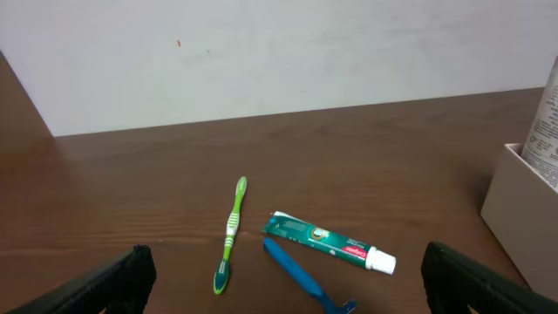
Tell me the horizontal and vertical moves to align the end effector with the toothbrush at (221,274). Answer in inches. Answer in JSON. Positive means left and down.

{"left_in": 2.2, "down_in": 5.9}

In this image, is the teal toothpaste tube at (285,226) less than 4 inches from the tips of the fingers? Answer in JSON.

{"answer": false}

sideways + vertical offset from gripper axis to the blue razor at (288,262)
Answer in inches. Answer in JSON. Positive means left and down.

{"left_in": -0.3, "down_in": 5.4}

how far forward must the claw go to be level with the blue razor at (288,262)
Answer in inches. Answer in JSON.

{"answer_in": 5.1}

Say the depth of the toothbrush at (221,274). Answer in inches. Answer in JSON.

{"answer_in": 10.8}

